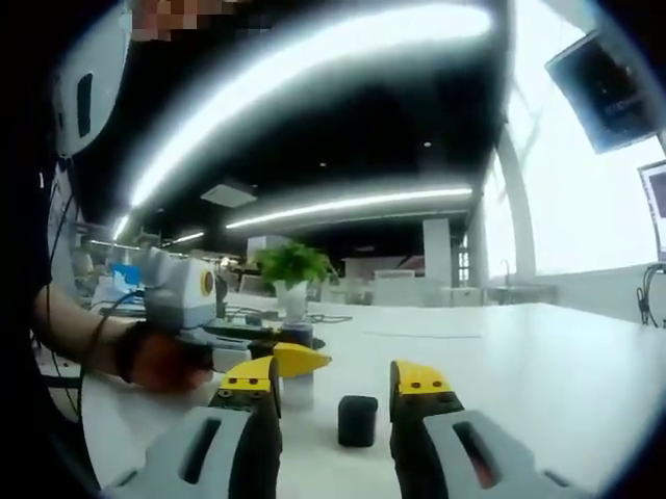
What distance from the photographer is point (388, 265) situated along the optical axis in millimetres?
5184

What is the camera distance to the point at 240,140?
2.344 meters

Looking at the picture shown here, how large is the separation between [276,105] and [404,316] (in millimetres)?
2327

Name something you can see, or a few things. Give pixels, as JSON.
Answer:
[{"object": "desk", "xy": [541, 364]}]

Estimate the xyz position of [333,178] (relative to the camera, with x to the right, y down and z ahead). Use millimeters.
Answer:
(-155, -1260, 3386)

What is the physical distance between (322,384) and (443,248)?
15.256ft

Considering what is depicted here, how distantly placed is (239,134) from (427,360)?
292.1 cm

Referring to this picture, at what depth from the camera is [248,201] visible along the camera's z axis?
12.388ft

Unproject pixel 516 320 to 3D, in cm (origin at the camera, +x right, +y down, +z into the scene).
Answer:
(51.1, 18.9, 48.1)

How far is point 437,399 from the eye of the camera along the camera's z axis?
0.208 ft

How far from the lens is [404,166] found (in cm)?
301.6

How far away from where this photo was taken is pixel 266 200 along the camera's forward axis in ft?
13.149

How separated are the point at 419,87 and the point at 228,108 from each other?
2023 mm

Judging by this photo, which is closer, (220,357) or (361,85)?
(220,357)

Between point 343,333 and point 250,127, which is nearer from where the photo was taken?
point 343,333

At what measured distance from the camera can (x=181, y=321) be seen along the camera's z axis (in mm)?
156

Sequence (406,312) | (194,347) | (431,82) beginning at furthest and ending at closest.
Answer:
(431,82) → (406,312) → (194,347)

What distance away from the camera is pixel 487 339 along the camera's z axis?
0.371 meters
